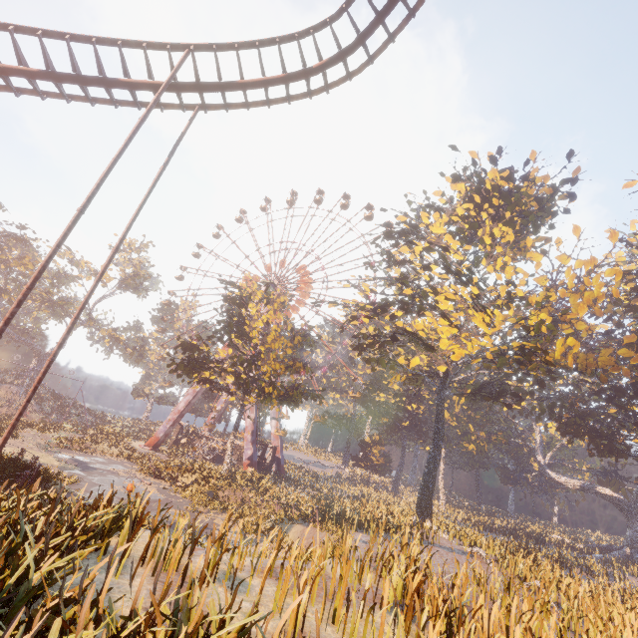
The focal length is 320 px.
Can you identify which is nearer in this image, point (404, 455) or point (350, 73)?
point (350, 73)

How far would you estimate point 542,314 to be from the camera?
19922mm

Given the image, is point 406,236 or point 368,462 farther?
point 368,462

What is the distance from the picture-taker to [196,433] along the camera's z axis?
43906 millimetres

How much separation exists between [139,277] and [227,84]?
58.1 metres

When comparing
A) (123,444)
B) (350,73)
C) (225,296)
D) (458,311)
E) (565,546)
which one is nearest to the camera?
(350,73)

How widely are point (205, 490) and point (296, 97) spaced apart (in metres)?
26.8

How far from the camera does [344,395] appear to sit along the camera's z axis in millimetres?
71688

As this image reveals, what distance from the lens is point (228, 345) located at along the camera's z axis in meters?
28.3

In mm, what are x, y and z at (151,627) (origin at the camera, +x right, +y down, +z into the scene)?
(-2246, 4126, 4266)

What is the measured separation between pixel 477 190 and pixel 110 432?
163 feet

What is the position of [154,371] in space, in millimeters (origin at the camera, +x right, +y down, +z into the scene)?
(-39468, 12520, 76312)

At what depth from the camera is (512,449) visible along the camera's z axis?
69.6 m

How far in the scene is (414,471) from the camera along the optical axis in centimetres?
7131

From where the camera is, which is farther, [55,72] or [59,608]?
[55,72]

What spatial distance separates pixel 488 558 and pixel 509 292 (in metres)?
16.2

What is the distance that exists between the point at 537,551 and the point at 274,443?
30.5m

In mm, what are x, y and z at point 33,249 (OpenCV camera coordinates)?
(-61497, -14918, 68688)

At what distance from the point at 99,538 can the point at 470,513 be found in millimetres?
58074

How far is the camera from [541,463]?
5050 centimetres

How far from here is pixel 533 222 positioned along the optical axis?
29609 mm

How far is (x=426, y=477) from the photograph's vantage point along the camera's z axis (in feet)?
82.7

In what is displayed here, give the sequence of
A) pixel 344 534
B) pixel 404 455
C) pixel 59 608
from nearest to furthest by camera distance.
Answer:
1. pixel 59 608
2. pixel 344 534
3. pixel 404 455
